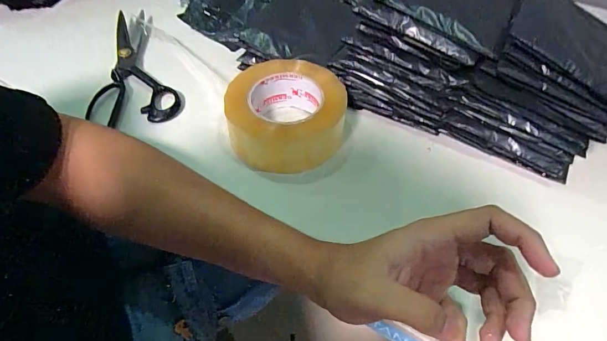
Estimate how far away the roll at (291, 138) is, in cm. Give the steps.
Endpoints: (224, 113), (345, 113)
True size ≈ 13.6 cm
Apparent size = 345 - 224 = 121 px
Focal length ≈ 370 px
Depth = focal length * true size / apparent size = 370 * 13.6 / 121 = 41.6 cm
